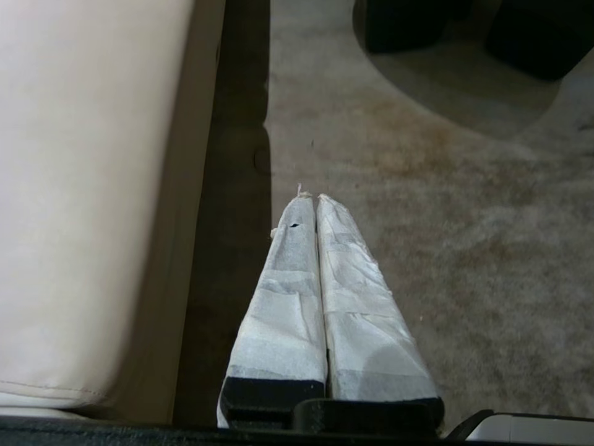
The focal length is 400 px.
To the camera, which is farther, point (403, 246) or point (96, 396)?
point (403, 246)

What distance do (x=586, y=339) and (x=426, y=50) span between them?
897 millimetres

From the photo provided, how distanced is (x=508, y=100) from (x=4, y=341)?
1.24 metres

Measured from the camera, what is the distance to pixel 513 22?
3.734 feet

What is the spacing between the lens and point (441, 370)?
713mm

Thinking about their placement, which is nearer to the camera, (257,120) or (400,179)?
(400,179)

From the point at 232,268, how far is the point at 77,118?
0.45 meters

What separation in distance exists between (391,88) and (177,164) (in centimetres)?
83.9

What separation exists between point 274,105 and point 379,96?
29.2cm

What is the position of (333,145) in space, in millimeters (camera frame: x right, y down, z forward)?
(88, -193, 1008)

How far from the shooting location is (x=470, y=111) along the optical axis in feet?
3.60

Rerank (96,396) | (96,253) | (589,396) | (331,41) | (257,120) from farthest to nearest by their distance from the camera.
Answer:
1. (331,41)
2. (257,120)
3. (589,396)
4. (96,253)
5. (96,396)

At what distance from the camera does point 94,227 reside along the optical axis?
0.35 meters

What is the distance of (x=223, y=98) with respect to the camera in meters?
1.09

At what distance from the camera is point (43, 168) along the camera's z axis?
37.2 centimetres

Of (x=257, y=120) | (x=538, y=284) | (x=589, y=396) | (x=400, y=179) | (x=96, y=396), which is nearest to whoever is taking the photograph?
(x=96, y=396)

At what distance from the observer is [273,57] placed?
1198 millimetres

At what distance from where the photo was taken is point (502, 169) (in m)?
0.99

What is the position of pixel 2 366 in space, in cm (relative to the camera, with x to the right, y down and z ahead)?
(-21.2, 10.3, 27.4)

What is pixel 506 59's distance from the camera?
121.9 centimetres

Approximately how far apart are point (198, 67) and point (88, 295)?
0.44 m

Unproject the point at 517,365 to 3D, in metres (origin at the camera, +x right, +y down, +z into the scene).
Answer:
(0.391, 0.253, 0.725)

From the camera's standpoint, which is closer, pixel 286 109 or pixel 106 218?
pixel 106 218
